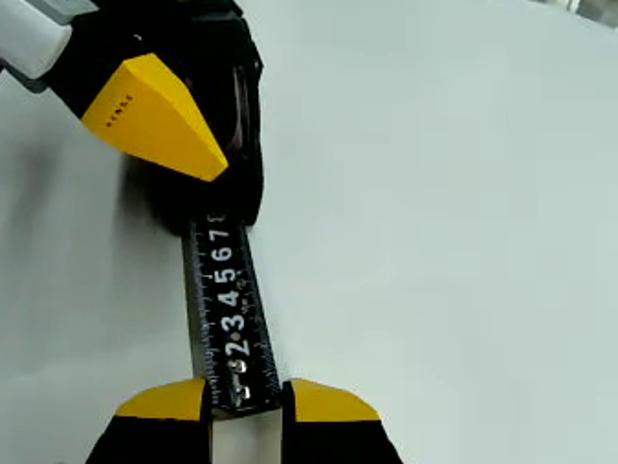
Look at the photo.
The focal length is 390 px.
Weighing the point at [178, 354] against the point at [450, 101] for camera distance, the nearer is the point at [178, 354].
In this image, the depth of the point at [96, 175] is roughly 18.8 cm.
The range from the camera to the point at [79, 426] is 11.5 cm.
